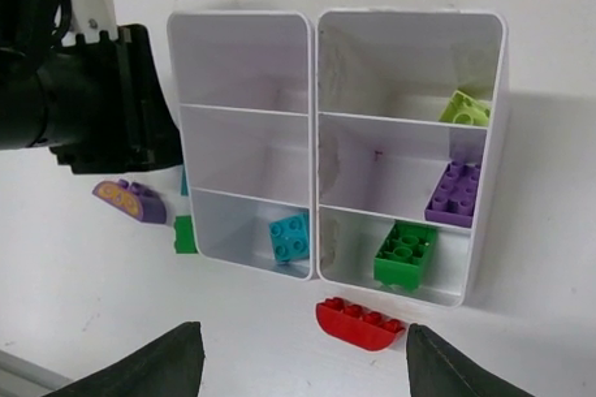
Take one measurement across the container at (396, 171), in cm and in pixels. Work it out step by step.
Actual size ≈ 17.4 cm
Opposite edges: (411, 12), (411, 297)
Apparent size = 297 - 12 = 285 px
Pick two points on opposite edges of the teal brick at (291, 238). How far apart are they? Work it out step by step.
Actual size ≈ 3.3 cm
Opposite edges: (287, 217), (296, 259)
Apparent size = √((296 - 287)² + (259 - 217)²) = 43 px
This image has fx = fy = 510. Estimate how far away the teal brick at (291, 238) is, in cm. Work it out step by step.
Distance = focal length × actual size / apparent size = 510 × 3.3 / 43 = 39.1 cm
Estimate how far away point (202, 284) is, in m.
0.452
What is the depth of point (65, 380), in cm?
52.0
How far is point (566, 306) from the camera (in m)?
0.342
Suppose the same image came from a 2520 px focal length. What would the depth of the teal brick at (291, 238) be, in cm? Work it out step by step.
Distance = focal length × actual size / apparent size = 2520 × 3.3 / 43 = 193.4 cm
